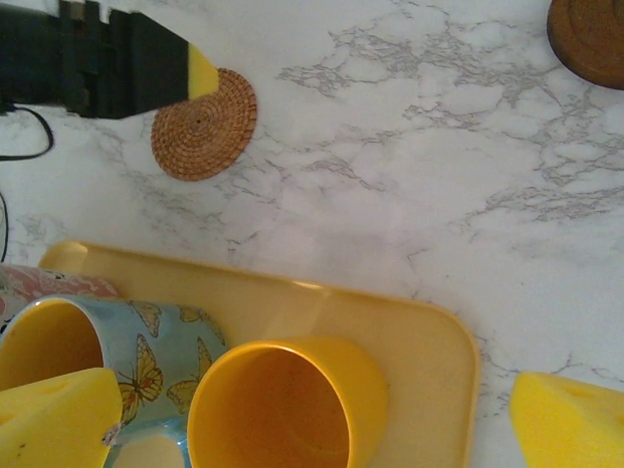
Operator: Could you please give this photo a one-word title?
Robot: Cups
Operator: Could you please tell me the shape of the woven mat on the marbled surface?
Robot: The woven mat is round.
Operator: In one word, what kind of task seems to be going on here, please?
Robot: Grasping
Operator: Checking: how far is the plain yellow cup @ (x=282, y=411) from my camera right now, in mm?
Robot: 258 millimeters
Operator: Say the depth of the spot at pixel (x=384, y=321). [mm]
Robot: 256 millimeters
